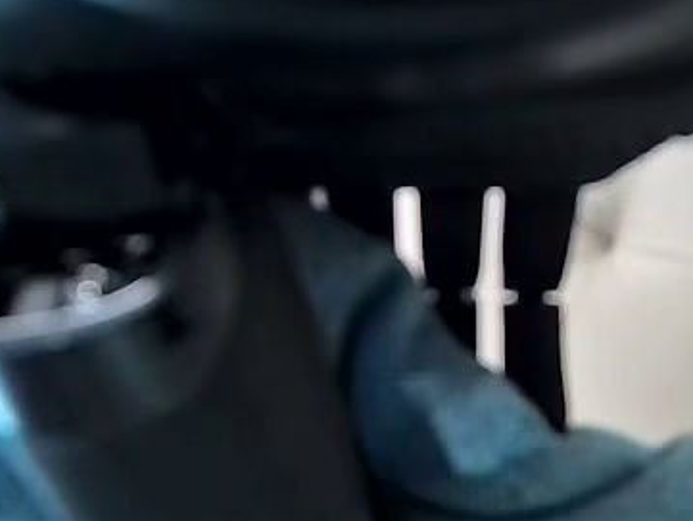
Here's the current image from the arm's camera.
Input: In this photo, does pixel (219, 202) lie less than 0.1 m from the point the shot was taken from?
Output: Yes
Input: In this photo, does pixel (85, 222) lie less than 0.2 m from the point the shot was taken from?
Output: Yes
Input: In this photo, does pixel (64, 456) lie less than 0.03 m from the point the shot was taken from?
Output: No
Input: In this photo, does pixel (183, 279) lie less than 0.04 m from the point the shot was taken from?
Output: No
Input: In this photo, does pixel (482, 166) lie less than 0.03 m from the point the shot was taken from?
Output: No
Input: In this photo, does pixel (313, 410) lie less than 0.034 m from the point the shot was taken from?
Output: No
